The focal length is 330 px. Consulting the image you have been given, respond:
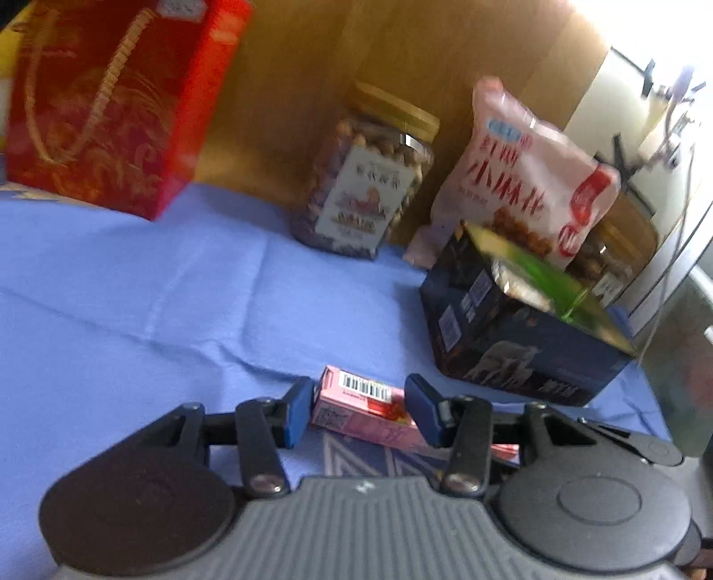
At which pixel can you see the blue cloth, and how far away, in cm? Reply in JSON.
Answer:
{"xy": [133, 290], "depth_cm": 16.8}

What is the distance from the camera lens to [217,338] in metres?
0.174

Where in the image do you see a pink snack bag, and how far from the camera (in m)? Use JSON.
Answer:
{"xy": [526, 178], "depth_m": 0.306}

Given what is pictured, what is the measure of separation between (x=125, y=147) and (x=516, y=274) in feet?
1.051

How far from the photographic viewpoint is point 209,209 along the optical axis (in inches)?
10.50

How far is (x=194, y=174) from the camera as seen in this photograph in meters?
0.294

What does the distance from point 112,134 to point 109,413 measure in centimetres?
20.0

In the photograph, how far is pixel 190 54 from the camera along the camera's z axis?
0.495ft

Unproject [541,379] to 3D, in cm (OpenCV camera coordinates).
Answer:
(15.2, 6.3, 25.2)

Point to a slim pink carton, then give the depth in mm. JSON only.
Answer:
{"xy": [356, 401], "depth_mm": 151}

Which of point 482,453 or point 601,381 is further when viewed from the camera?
point 601,381

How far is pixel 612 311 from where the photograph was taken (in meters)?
0.540

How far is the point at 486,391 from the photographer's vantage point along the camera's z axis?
0.817 feet

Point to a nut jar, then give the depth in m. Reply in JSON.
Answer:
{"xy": [365, 178], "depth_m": 0.267}

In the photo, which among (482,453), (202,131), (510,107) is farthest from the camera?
(510,107)

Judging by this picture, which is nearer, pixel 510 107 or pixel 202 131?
pixel 202 131

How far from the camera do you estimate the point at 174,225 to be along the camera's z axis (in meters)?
0.231

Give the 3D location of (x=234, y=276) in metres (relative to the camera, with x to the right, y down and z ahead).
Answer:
(-0.091, -0.020, 0.220)

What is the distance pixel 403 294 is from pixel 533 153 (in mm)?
211

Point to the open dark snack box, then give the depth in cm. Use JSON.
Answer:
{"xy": [512, 357], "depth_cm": 23.4}

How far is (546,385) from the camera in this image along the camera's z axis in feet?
0.844

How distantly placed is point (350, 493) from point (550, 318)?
0.208 meters
